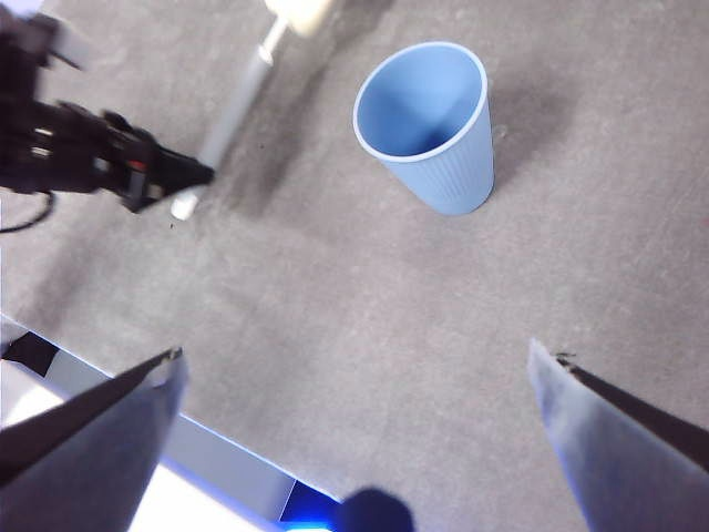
Query: What is the separation between the fingertips and the brush at pixel x=238, y=106? (Unit: cm)
Result: 44.9 cm.
